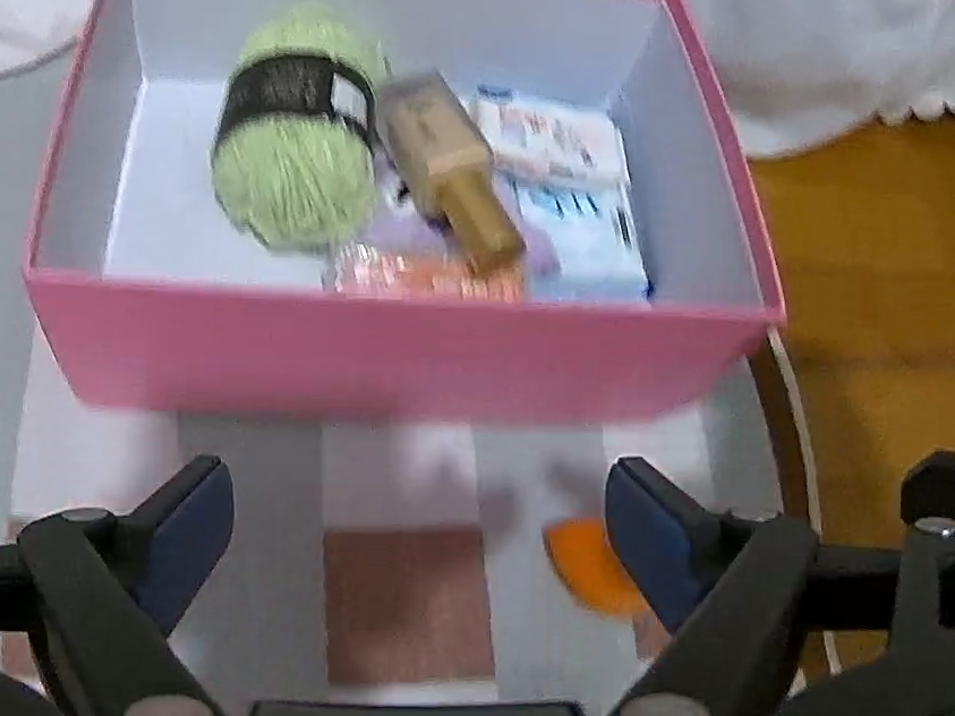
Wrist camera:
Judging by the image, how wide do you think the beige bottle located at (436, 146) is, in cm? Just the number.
4.1

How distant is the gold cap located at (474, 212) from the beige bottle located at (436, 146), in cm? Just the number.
3.5

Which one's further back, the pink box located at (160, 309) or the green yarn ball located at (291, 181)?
green yarn ball

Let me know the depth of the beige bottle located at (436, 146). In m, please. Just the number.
0.369

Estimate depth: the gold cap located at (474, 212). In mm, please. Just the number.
358

